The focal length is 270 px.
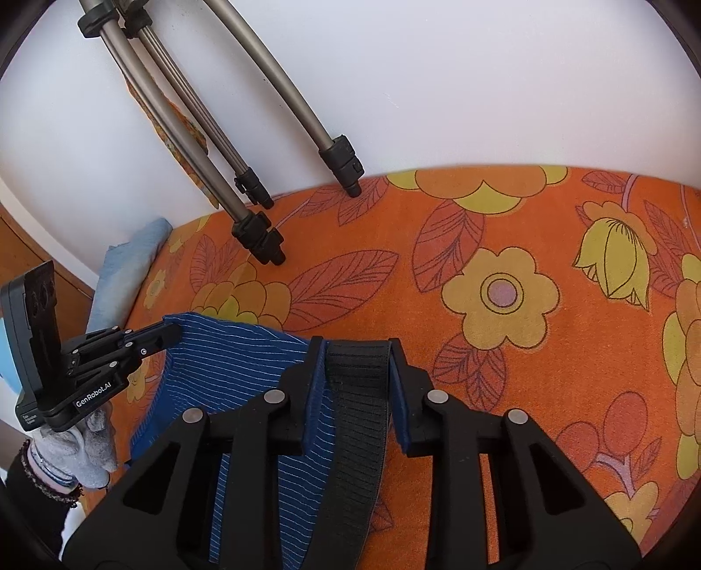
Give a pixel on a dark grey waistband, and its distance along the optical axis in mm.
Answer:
(357,421), 115 mm

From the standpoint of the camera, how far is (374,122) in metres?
0.188

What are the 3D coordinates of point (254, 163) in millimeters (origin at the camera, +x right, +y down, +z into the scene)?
(-99, -114, 245)

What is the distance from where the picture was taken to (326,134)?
182mm

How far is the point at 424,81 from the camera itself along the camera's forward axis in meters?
0.147

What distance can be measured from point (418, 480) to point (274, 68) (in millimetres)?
252

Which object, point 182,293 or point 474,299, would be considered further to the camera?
point 182,293

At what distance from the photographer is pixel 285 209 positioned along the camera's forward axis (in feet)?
0.858

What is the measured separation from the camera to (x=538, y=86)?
11.7 centimetres

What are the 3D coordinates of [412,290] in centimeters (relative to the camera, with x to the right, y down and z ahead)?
(3.6, 0.8, 15.9)

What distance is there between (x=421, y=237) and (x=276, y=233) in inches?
4.22

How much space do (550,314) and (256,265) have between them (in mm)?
226

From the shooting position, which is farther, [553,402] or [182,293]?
[182,293]

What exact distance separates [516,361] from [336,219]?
0.170 meters

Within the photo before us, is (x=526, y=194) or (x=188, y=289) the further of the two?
(x=188, y=289)

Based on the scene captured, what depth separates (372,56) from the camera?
0.139 metres

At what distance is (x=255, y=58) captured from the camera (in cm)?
12.6

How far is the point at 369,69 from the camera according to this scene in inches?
5.82
